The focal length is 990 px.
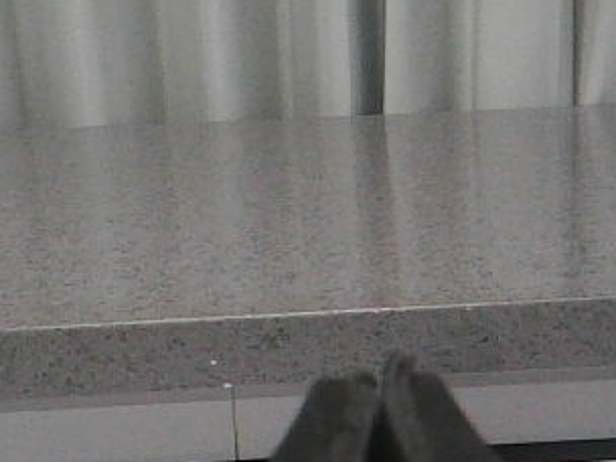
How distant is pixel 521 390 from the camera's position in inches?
21.04

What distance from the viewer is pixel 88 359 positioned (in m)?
0.533

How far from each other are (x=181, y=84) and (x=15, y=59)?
0.610 feet

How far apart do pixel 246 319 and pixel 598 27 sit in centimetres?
71.5

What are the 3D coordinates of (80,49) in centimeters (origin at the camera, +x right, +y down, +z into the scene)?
(-24.8, -19.8, 110.3)

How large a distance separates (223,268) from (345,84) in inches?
21.31

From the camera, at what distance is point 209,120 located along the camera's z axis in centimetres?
114.7

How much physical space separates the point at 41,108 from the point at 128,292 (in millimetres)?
640

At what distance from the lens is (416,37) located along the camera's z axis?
1102 millimetres

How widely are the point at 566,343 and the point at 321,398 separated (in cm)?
43.0

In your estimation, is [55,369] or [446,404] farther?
[55,369]

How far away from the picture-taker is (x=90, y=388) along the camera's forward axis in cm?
53.8

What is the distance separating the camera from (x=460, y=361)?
526 millimetres

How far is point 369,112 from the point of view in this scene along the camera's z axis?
1.137 meters

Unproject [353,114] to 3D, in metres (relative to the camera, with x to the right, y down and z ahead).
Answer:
(0.052, -0.132, 1.121)

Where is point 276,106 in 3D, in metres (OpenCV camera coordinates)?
(-0.036, -0.145, 1.157)

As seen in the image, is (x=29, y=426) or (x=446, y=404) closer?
(x=446, y=404)

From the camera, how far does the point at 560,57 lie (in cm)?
108.7

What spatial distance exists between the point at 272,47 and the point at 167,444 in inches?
26.27

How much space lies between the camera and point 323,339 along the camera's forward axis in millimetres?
526

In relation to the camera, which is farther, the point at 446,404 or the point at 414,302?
the point at 414,302
